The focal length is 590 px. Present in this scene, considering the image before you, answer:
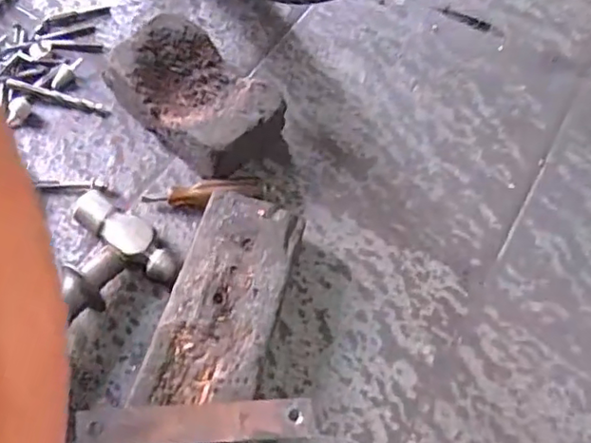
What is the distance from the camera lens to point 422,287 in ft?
1.854

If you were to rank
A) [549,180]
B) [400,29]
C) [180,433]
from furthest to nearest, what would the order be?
[400,29] > [549,180] > [180,433]

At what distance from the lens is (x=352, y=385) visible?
20.33 inches

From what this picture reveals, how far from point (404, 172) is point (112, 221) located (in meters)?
0.289

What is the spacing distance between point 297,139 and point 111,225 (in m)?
0.219

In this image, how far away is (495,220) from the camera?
23.96 inches

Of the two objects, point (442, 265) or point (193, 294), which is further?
point (442, 265)

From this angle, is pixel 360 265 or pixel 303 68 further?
pixel 303 68

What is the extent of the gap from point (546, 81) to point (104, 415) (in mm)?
573

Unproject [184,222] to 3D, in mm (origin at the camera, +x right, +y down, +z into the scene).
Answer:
(-105, 1, 551)

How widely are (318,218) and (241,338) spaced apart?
151 millimetres

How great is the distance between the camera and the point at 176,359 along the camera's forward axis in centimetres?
45.9

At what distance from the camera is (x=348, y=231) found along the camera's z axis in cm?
57.5

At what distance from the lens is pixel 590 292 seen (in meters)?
0.592

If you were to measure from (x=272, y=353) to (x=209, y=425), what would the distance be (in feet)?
0.308

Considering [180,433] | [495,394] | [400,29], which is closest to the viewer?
[180,433]

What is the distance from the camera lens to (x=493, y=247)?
23.45 inches

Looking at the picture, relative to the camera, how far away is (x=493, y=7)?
739 mm

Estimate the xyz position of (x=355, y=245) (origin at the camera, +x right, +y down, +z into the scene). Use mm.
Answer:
(51, 20, 571)

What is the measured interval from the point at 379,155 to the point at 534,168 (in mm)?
152

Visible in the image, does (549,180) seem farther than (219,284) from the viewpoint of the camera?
Yes

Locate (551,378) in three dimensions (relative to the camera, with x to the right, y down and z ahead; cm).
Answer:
(19.9, 12.3, 55.0)

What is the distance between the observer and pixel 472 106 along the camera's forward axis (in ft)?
2.193
